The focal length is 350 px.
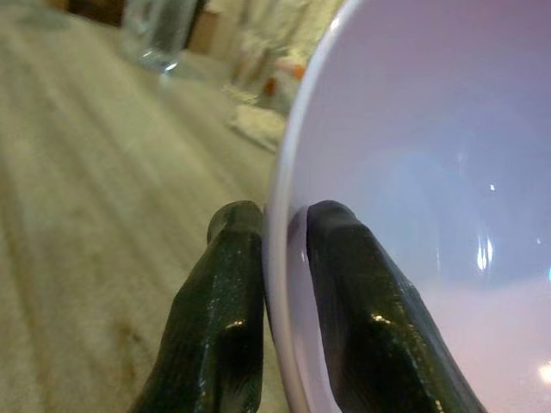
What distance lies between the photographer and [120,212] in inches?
9.61

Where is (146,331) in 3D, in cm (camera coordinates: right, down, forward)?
(-6.6, 6.6, 17.9)

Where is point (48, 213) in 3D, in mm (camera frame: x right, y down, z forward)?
(-142, 7, 217)

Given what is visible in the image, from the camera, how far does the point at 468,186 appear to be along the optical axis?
0.428 feet

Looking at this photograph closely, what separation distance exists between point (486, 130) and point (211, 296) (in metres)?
0.119

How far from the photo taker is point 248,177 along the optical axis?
365 mm

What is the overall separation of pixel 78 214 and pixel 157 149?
0.128m

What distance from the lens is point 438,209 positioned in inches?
5.01

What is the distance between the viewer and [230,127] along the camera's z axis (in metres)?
0.456

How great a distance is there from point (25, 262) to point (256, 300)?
178 mm

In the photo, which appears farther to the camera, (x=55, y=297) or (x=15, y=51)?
(x=15, y=51)

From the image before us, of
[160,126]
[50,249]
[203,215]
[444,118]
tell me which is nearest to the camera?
[444,118]

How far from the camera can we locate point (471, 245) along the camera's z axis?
0.132 metres

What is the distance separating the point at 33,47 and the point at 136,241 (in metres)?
0.349

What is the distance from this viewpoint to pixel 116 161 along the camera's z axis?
0.966ft

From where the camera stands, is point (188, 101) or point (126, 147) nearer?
point (126, 147)

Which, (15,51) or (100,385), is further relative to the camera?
(15,51)

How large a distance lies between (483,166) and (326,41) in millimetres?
93

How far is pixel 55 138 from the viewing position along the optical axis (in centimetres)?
28.5

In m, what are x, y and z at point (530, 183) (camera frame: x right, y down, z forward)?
(0.098, -0.007, 0.134)

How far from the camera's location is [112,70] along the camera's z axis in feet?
1.517

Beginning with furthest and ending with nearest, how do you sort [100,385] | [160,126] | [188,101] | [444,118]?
1. [188,101]
2. [160,126]
3. [100,385]
4. [444,118]

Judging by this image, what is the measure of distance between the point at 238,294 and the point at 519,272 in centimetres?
12.4
